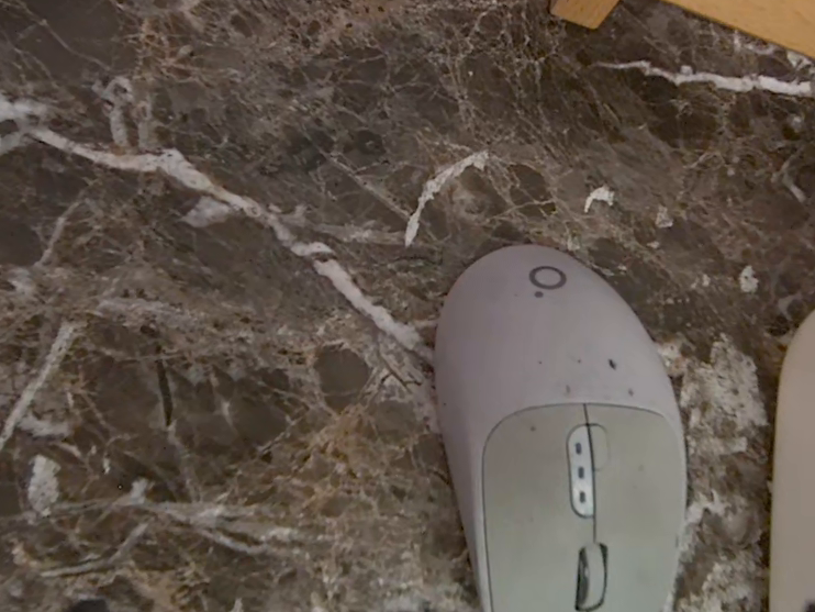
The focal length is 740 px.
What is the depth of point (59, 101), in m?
0.214
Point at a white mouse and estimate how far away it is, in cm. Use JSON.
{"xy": [565, 440], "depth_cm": 19.1}
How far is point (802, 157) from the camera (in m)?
0.280
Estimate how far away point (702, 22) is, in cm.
28.3
